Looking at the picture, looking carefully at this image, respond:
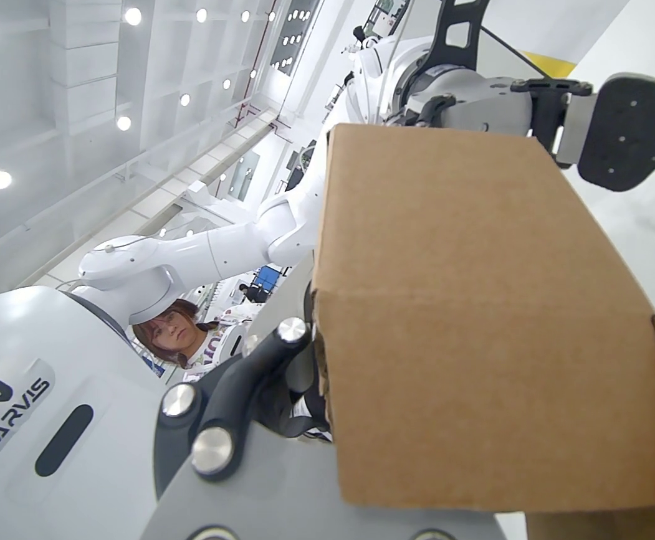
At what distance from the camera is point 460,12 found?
0.177 m

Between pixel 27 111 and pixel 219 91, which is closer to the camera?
pixel 27 111

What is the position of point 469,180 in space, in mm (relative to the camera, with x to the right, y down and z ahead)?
(44, -28, 88)

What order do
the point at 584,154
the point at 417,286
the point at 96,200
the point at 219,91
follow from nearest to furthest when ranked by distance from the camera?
the point at 417,286, the point at 584,154, the point at 96,200, the point at 219,91

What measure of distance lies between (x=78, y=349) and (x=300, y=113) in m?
6.944

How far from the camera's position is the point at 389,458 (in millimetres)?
52

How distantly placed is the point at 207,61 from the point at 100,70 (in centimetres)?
204.8

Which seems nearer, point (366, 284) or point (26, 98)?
point (366, 284)

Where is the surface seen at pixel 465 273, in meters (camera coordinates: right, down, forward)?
(0.031, 0.001, 0.065)

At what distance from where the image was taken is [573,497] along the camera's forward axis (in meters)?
0.050

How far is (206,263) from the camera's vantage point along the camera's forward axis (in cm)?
51.2

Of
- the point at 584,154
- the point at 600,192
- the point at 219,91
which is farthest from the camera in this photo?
the point at 219,91

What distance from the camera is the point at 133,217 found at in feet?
16.716

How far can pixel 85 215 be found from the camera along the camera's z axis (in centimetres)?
452.4

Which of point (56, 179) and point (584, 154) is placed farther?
point (56, 179)

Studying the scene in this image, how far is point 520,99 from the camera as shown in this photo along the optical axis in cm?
15.3

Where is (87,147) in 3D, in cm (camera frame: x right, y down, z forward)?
(-346.7, -174.9, 407.6)

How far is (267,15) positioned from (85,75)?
3.941 metres

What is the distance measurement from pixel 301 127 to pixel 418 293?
7.128 m

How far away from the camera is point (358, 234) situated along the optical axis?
0.241ft

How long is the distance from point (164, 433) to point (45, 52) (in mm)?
5039

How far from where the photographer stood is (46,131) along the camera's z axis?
11.541 feet

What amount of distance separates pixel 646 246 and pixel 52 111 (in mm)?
5355
